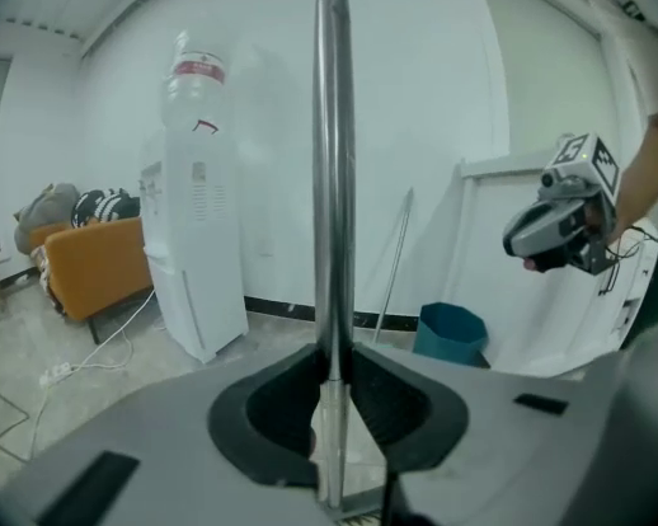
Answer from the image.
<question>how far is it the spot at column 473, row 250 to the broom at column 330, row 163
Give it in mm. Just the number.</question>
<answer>789</answer>
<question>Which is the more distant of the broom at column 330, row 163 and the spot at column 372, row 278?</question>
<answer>spot at column 372, row 278</answer>
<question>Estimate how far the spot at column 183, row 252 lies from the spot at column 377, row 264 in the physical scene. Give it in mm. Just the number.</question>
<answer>750</answer>
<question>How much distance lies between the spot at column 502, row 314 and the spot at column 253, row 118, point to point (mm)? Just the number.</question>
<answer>1223</answer>
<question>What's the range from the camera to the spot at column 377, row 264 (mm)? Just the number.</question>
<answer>839</answer>
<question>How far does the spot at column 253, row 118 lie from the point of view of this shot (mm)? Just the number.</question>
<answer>700</answer>
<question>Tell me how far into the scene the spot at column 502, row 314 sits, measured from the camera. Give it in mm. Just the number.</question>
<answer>463</answer>
